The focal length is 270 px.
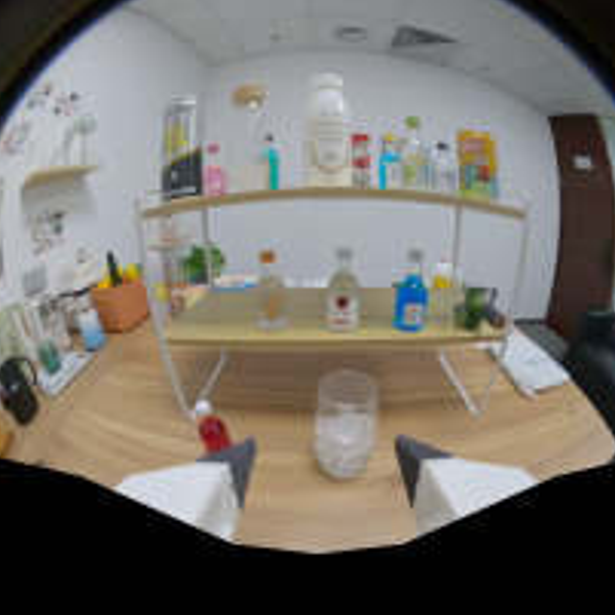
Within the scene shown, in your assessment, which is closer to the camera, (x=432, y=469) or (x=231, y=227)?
(x=432, y=469)

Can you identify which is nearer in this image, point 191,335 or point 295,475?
point 295,475

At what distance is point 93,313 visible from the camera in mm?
578

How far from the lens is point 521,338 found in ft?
1.862

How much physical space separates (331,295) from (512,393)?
41.5 centimetres

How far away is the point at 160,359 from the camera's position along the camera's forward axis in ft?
1.833

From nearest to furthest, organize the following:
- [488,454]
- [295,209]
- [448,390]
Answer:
[488,454]
[448,390]
[295,209]

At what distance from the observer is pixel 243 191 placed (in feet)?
0.889

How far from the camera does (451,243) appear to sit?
6.503 feet

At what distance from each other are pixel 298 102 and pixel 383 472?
2286mm

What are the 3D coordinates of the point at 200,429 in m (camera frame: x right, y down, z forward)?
(-0.137, 0.154, 0.295)

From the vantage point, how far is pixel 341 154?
24.5 cm

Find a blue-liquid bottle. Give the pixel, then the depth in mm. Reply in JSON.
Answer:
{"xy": [411, 295], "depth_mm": 299}

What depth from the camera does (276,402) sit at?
43.4 cm

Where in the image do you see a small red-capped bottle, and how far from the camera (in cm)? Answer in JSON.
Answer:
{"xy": [212, 429], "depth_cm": 29.5}

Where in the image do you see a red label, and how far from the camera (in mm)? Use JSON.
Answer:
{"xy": [344, 304], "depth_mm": 307}

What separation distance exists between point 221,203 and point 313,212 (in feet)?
6.024

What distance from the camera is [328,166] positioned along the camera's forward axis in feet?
0.813

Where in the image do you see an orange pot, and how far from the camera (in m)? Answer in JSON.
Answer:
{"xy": [120, 301], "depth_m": 0.651}

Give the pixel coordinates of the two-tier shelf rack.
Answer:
(331,200)

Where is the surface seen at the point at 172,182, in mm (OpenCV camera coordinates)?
(-158, -146, 257)

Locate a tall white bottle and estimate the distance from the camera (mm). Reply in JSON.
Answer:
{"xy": [325, 130], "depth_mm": 233}

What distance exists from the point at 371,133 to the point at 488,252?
4.735ft
